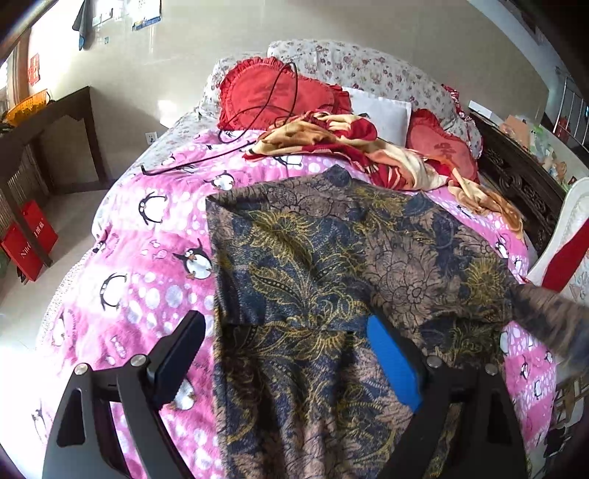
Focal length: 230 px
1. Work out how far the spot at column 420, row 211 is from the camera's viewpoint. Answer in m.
0.292
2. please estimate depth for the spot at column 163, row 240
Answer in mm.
255
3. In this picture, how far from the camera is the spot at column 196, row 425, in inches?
5.7
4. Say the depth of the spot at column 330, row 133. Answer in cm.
35.0
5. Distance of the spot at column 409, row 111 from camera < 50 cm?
no
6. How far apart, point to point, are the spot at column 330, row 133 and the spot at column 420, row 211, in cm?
19.9
